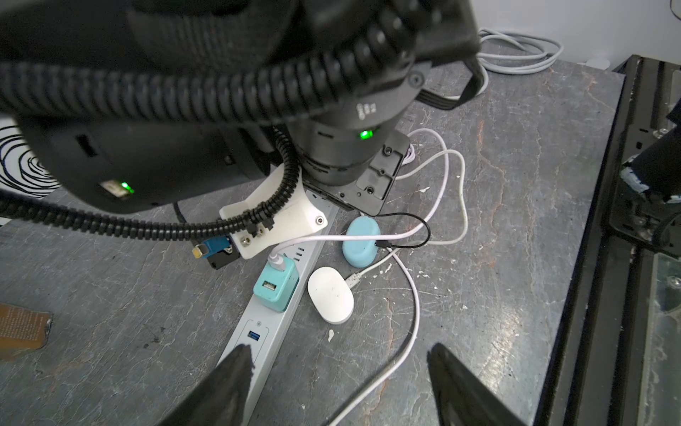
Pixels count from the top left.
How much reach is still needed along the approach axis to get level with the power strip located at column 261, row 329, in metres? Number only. 0.103
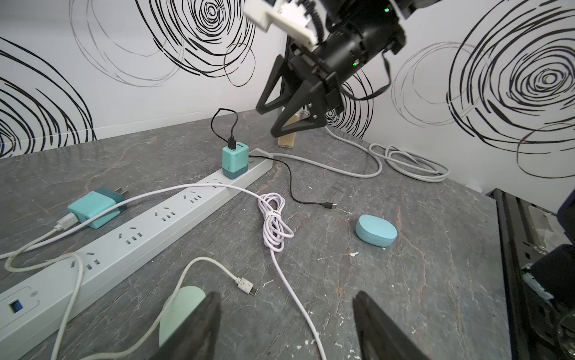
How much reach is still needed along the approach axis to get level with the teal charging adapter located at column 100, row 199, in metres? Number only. 0.170
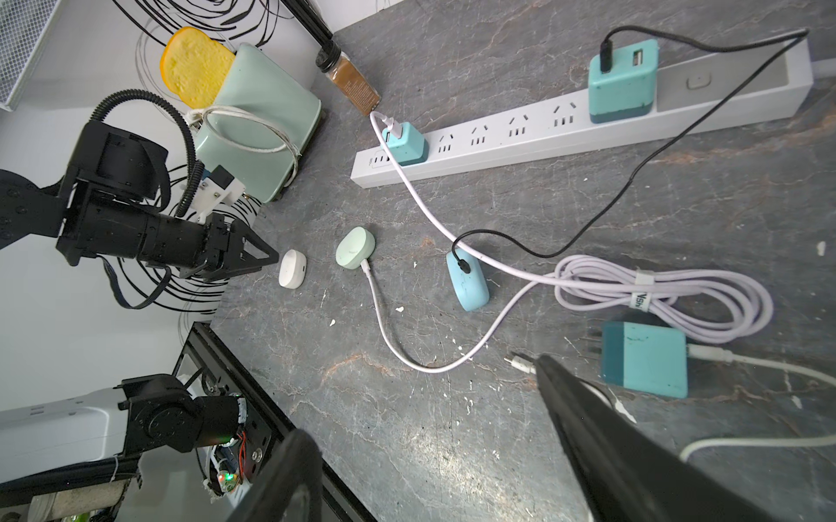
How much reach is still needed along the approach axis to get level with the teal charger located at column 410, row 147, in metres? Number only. 0.317
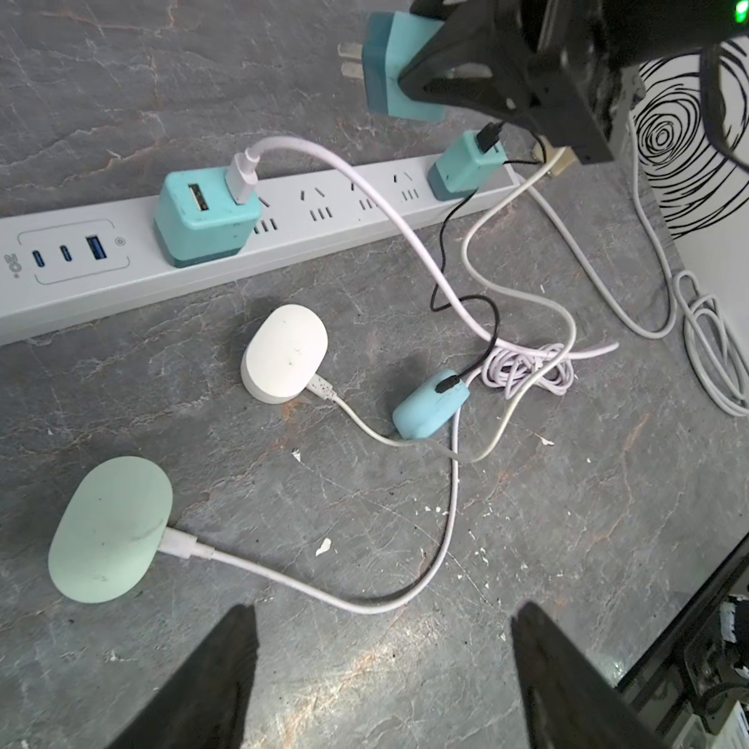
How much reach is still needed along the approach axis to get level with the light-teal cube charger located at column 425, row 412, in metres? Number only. 0.170
